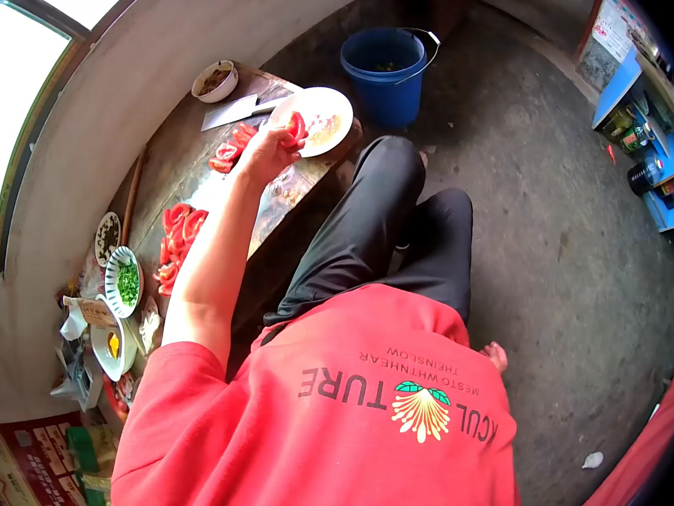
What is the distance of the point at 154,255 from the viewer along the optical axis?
22.96 inches

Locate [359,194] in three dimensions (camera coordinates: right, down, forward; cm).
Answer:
(3.4, -8.8, 38.6)

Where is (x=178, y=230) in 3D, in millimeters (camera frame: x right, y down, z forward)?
(-370, -55, 532)

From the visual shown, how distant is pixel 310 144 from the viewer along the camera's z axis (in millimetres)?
486

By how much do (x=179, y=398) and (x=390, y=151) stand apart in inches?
15.71

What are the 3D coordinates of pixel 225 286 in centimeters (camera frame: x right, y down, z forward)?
(-13.4, 4.1, 29.5)

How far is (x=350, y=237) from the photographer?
38.1cm

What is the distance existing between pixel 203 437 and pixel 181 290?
0.19 m

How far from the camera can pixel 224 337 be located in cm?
27.9

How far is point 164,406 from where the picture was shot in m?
0.14

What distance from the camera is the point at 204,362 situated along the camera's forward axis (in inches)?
7.94

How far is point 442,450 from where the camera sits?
0.476 feet

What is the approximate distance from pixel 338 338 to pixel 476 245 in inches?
36.86

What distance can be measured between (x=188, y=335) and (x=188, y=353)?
35mm

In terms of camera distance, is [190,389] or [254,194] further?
[254,194]

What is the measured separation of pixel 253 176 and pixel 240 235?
0.279ft

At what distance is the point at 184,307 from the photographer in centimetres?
25.7

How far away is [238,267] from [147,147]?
0.70 metres

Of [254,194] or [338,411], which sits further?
[254,194]

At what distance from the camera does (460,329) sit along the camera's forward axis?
38.7cm
